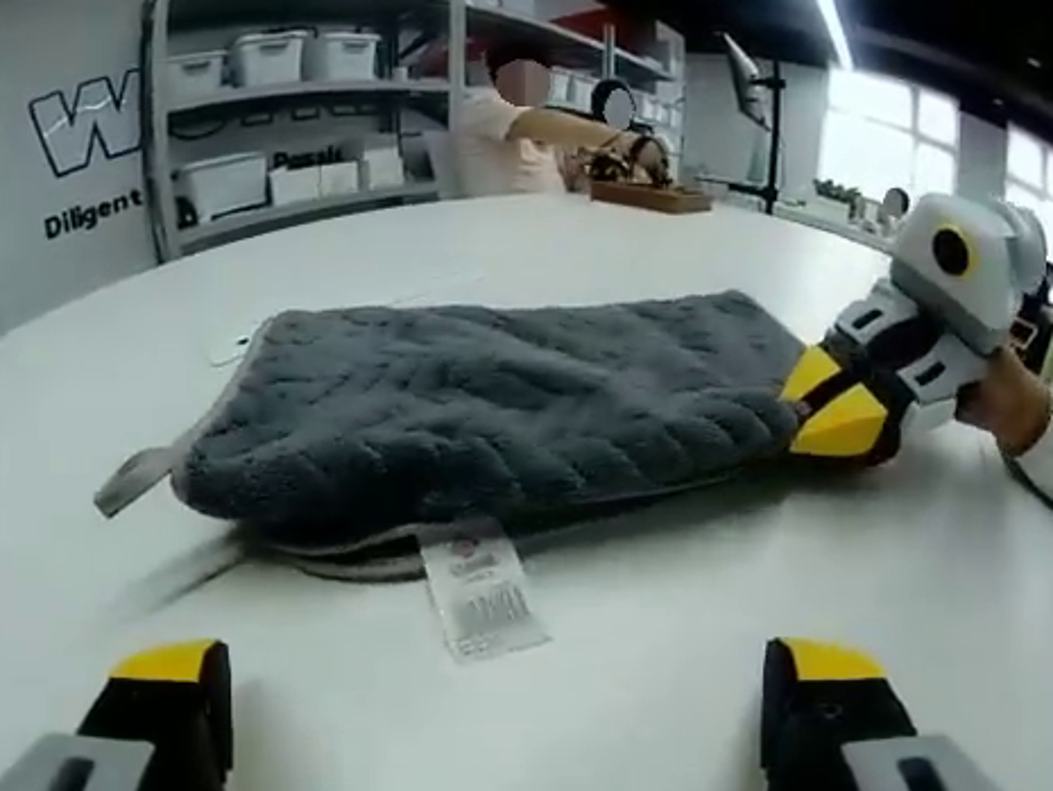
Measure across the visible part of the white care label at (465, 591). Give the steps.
Real size ≈ 3.3 cm
Edges: (432, 603), (522, 571)
Size in pixels = sqrt((522 - 432)^2 + (603 - 571)^2) = 96 px
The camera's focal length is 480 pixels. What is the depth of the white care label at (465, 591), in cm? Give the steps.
Distance from the camera = focal length * real size / size in pixels = 480 * 3.3 / 96 = 16.5 cm
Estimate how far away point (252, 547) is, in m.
0.167
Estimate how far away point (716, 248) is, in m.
0.700
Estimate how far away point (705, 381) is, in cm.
22.4
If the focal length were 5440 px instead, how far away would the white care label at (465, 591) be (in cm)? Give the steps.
Distance from the camera = focal length * real size / size in pixels = 5440 * 3.3 / 96 = 187.0 cm
